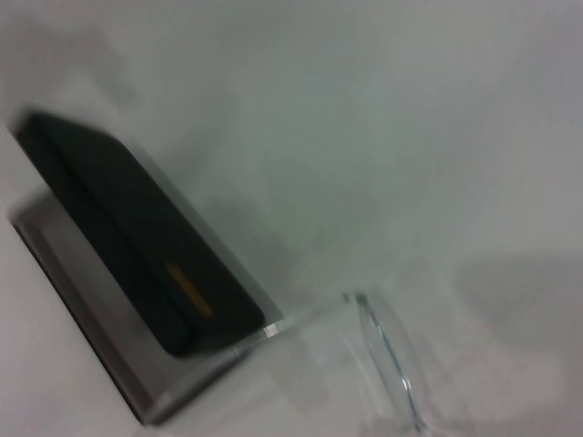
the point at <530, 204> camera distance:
0.311 m
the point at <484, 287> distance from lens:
0.294 m
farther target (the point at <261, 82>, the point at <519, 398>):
The point at <261, 82>
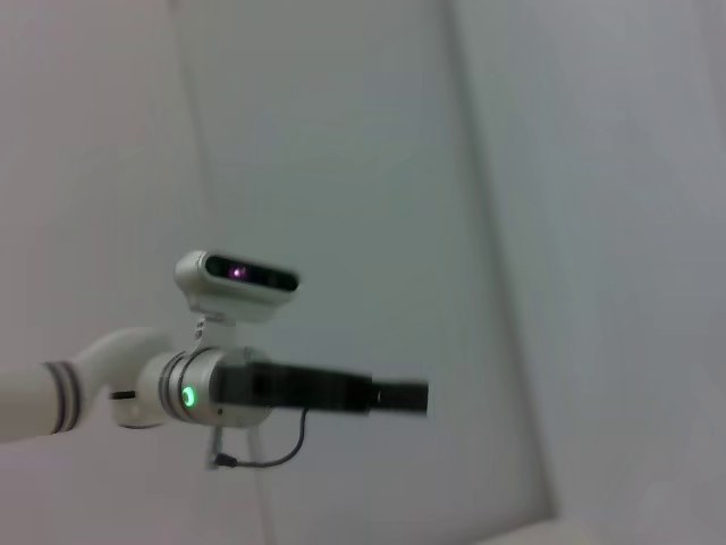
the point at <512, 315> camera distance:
0.888 m
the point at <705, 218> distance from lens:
0.563 m
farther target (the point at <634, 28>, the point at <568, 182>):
The point at <568, 182>
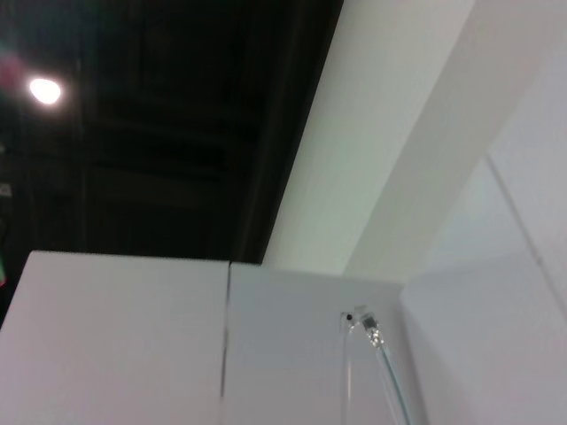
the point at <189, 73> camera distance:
2.553 m
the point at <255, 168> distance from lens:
2.828 m
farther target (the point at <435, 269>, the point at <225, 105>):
The point at <225, 105>
